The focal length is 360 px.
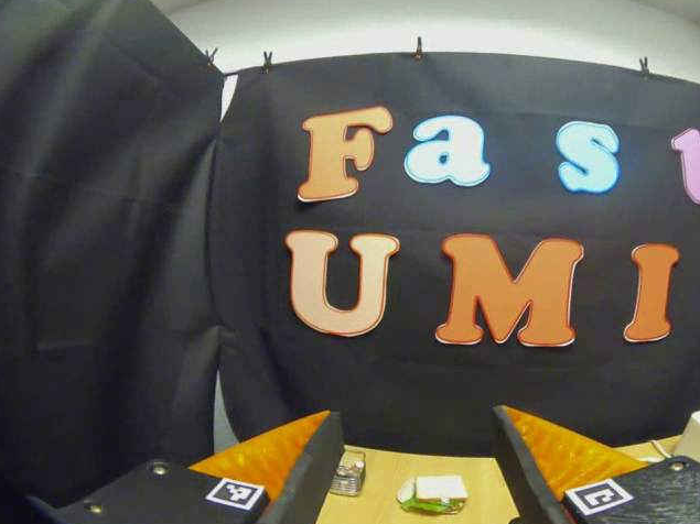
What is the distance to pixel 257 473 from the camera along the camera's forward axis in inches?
3.84

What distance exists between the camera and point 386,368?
853 millimetres

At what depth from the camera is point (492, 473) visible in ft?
2.20

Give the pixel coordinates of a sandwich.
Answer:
(432, 492)

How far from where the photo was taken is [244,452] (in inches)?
4.29

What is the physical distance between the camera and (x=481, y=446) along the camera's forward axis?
814 millimetres

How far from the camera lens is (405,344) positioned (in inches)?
32.74
